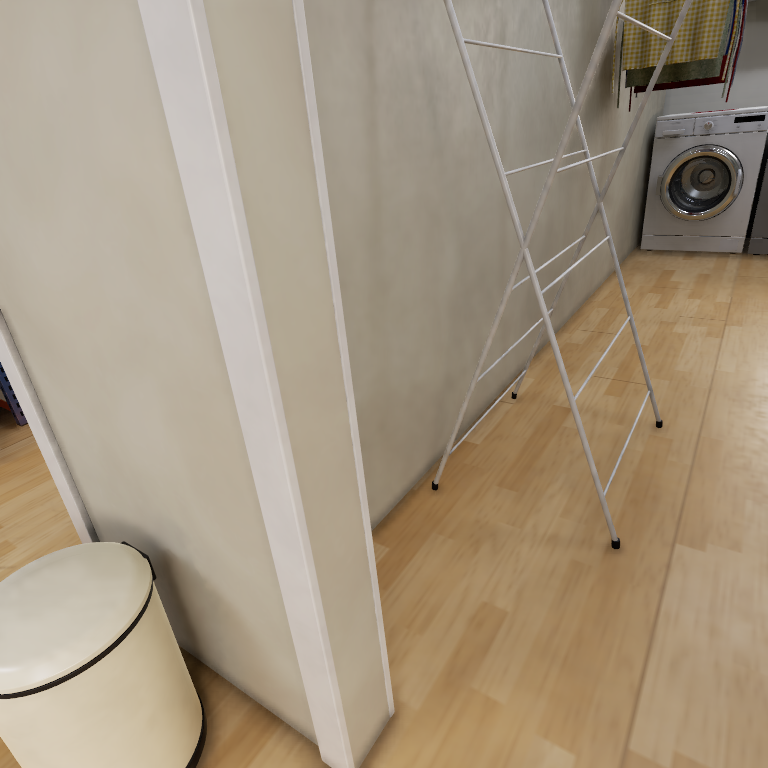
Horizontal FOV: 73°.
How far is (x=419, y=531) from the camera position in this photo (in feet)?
4.320

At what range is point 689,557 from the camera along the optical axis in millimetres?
1164

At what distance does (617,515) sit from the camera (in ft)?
4.281

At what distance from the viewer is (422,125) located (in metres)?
1.198

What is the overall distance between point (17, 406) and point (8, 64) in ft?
6.031

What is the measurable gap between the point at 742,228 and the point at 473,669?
3.477 meters

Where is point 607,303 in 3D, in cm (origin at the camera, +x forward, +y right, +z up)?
(274.4, 118.3, 42.6)

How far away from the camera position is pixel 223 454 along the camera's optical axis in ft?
2.132

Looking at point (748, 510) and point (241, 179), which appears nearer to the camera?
point (241, 179)

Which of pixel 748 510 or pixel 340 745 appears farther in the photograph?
pixel 748 510

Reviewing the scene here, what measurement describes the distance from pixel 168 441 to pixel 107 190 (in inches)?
13.02

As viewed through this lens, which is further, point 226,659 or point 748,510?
point 748,510

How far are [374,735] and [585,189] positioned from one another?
2.356 metres

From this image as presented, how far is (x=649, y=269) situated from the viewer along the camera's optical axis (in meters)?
3.245

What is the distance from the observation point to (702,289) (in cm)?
281.0

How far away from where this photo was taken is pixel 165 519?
2.757 feet

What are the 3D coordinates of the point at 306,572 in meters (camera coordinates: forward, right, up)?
(0.625, -0.093, -0.227)

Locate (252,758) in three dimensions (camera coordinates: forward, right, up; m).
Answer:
(0.865, -0.219, -0.625)

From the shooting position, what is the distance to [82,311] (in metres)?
0.704

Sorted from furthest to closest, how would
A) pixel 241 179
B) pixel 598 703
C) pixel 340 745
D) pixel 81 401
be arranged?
pixel 598 703
pixel 81 401
pixel 340 745
pixel 241 179

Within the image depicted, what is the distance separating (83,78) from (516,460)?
1.362 meters

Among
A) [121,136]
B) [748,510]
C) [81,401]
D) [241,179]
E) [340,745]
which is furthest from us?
[748,510]

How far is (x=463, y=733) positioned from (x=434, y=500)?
612 millimetres
